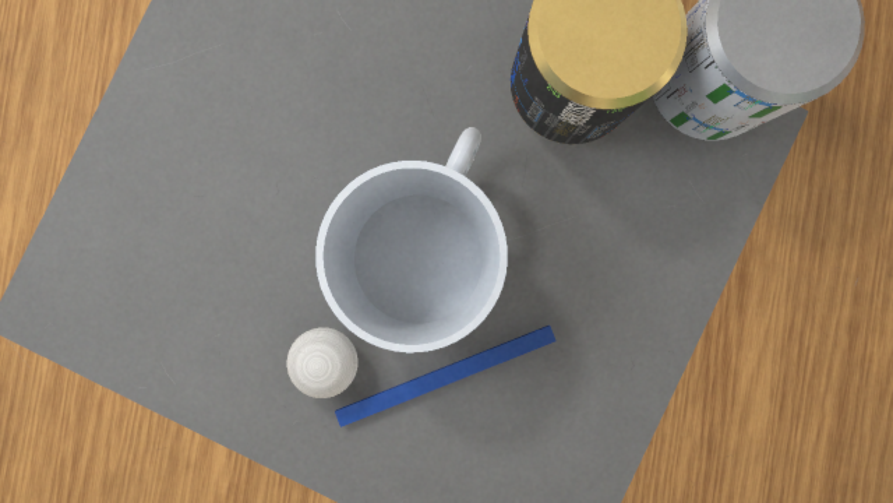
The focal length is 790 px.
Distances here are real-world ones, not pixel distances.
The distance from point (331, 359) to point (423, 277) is 7.5 cm.
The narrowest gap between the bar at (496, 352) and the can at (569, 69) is 10.8 cm.
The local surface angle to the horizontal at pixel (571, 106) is 89°.
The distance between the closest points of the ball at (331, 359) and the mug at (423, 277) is 1.7 cm.
